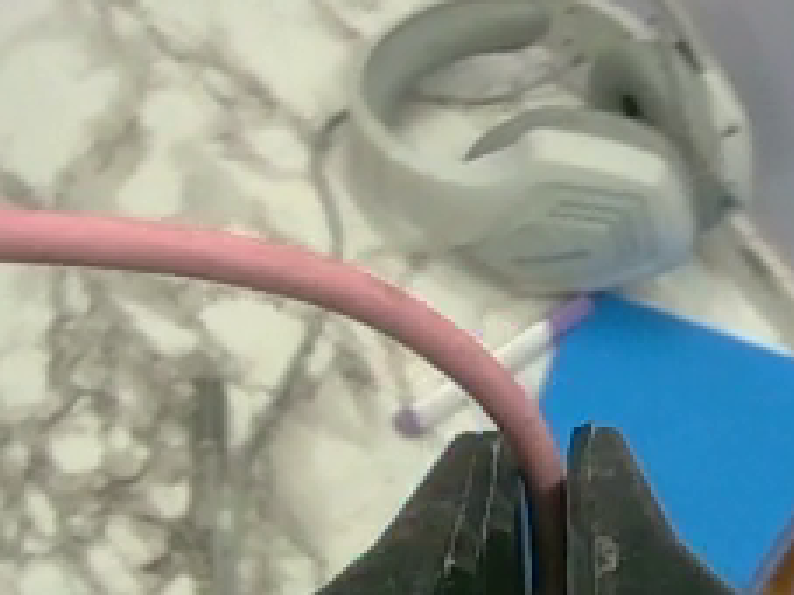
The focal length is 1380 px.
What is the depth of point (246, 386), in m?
0.616
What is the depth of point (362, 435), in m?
0.616
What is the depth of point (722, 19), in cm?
75.1
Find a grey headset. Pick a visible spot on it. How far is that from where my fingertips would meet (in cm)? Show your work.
Where the fingertips would meet: pixel (551, 463), depth ≈ 14.9 cm
Grey headset: pixel (589, 194), depth ≈ 63.6 cm
Forward = object depth − fingertip depth = 63.6 − 14.9 = 48.7 cm
Right of the fingertips ≈ -0.2 cm
Down from the fingertips ≈ -6.1 cm
Distance = √(forward² + right² + down²) = √(48.7² + (-0.2)² + (-6.1)²) = 49.1 cm
